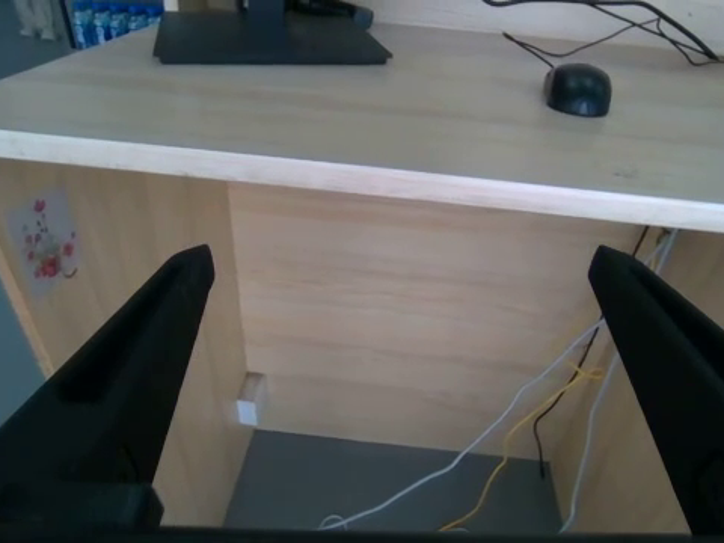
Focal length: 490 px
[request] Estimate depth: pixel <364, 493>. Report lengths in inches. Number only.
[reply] 41.6
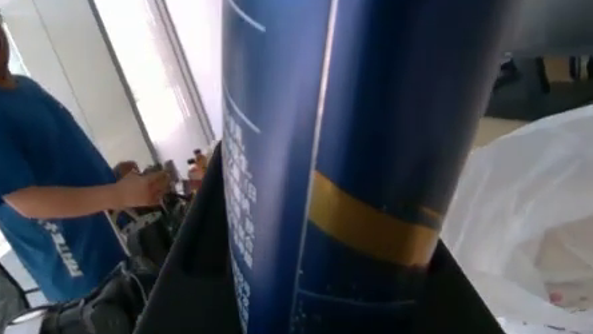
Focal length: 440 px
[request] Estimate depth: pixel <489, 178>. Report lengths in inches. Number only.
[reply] 15.4
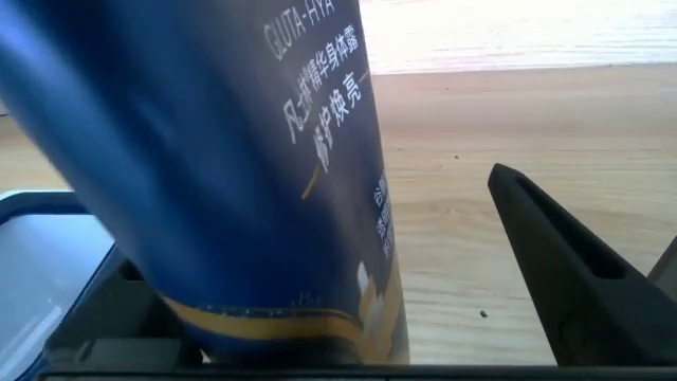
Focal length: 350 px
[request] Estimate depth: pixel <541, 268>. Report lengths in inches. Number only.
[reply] 3.6
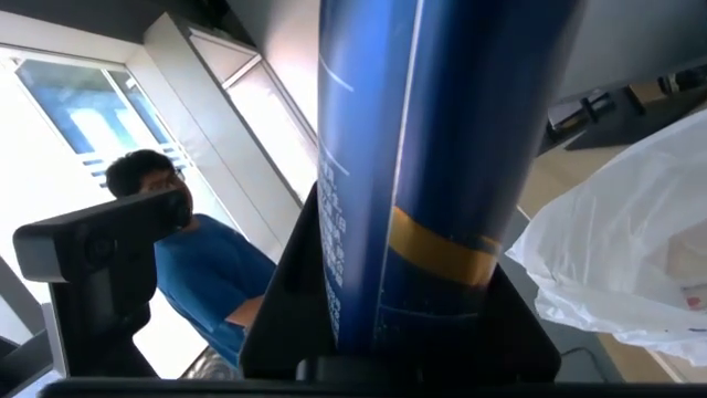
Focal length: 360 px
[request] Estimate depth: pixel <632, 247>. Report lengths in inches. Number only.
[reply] 14.5
